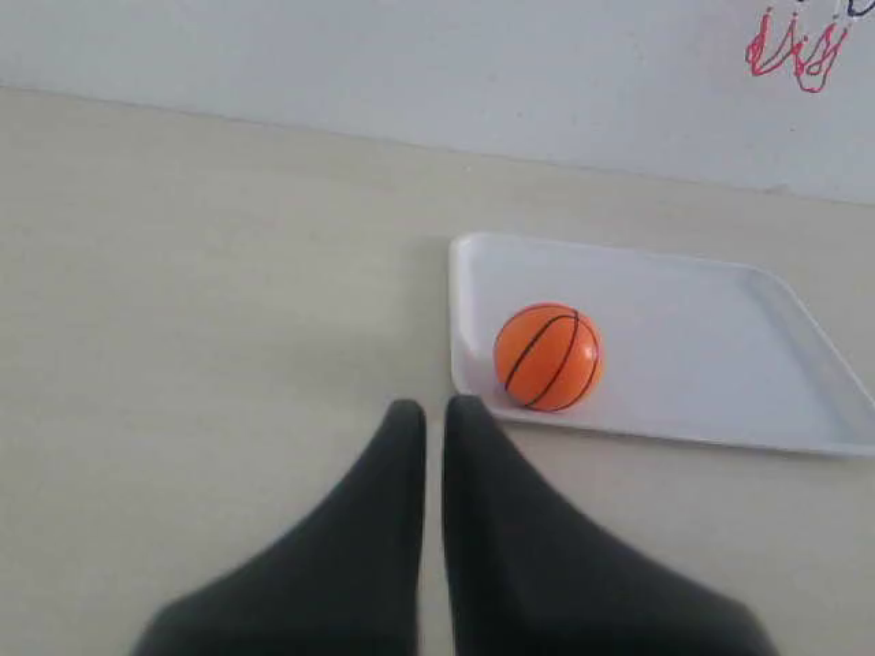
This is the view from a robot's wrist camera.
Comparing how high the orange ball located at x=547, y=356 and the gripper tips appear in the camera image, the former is higher.
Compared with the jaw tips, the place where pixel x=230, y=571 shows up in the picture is lower.
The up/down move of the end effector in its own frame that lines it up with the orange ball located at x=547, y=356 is 7.6 cm down.
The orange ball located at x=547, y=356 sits 23.0 cm from the gripper's fingertips.
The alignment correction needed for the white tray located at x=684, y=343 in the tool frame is 16.4 cm right and 11.5 cm down.
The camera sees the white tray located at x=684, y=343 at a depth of 45.0 cm.
